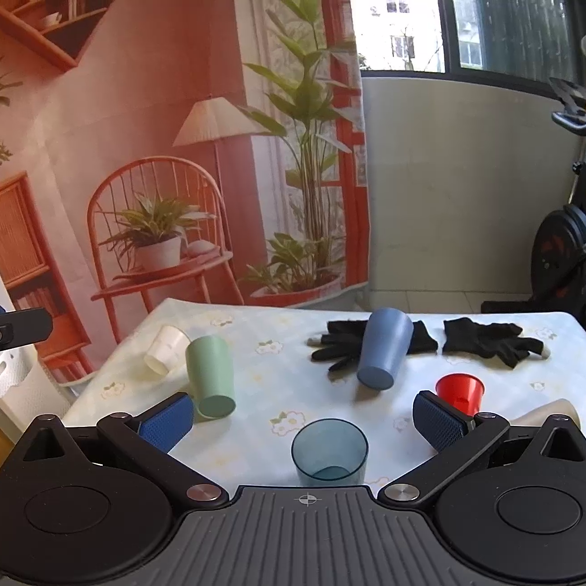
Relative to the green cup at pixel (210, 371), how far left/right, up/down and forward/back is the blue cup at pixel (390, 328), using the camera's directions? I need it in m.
0.237 m to the right, then 0.054 m up, then 0.031 m forward
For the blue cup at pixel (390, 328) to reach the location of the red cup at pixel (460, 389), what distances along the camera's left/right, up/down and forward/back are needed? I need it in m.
0.063 m to the right, then 0.067 m down, then 0.096 m back
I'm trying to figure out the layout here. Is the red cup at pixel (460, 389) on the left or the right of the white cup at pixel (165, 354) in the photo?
right
